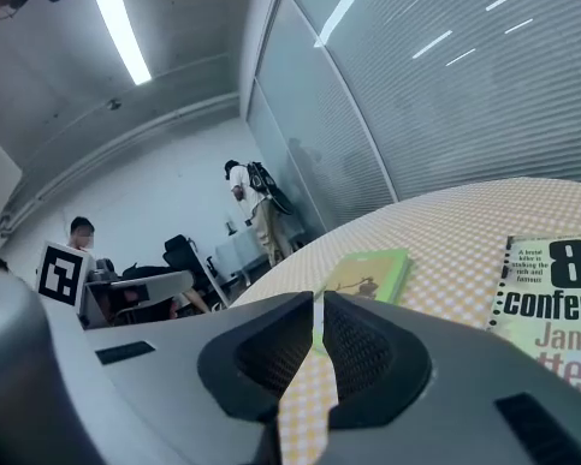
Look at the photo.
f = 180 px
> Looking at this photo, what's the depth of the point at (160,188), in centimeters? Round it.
262 cm
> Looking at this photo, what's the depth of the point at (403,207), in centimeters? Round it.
60 cm
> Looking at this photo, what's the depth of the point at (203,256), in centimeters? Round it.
288 cm
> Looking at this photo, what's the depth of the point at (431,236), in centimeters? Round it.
35 cm
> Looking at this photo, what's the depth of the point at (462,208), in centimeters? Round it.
36 cm
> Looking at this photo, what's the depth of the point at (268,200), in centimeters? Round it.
220 cm
